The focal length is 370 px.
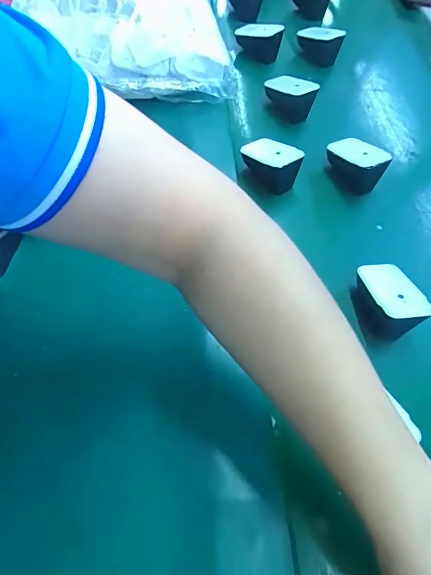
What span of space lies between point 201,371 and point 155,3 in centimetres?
53.3

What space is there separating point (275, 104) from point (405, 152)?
0.183 metres

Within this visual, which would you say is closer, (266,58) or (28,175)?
(28,175)

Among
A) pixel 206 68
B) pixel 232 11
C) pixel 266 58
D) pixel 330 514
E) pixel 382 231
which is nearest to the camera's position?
pixel 330 514

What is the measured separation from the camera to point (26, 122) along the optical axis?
134mm

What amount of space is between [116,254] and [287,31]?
570mm

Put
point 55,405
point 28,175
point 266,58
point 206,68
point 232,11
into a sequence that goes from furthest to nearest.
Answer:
1. point 232,11
2. point 266,58
3. point 206,68
4. point 55,405
5. point 28,175

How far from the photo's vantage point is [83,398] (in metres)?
0.299

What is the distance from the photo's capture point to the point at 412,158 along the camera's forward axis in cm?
48.5

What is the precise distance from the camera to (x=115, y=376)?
0.305 m

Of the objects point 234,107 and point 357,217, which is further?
point 234,107

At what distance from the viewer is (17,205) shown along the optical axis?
15.2 centimetres

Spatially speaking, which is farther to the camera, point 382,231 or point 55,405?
point 382,231

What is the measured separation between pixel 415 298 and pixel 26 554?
14.20 inches

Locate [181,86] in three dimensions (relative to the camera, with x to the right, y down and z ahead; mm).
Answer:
(-42, -252, 463)

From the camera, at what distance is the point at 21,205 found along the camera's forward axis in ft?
0.502

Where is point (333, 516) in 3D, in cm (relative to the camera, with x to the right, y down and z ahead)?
(8.5, 16.5, 26.7)

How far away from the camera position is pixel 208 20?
19.06 inches

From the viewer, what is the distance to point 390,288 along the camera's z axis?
1.083ft

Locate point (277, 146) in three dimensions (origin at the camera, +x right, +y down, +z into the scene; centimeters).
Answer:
(7.0, -15.7, 41.3)

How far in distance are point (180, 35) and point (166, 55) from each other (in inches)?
4.73

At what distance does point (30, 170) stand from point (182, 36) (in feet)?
1.636

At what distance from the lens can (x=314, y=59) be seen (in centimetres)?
58.8
